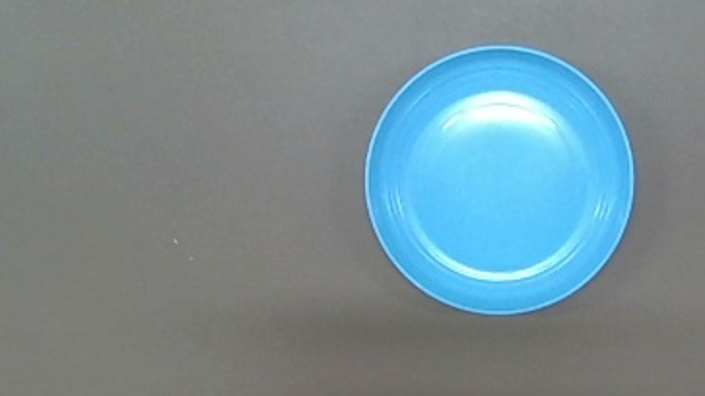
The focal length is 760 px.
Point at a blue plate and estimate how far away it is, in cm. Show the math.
Position in the image: (500, 185)
Endpoints: (366, 180), (632, 180)
Size in the image = 632 - 366 = 266 px
Physical size ≈ 19.6 cm
Depth = focal length × physical size / size in the image = 760 × 19.6 / 266 = 56.0 cm
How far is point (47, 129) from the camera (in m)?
0.58
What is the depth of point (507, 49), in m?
0.54
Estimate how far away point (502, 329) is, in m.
0.60
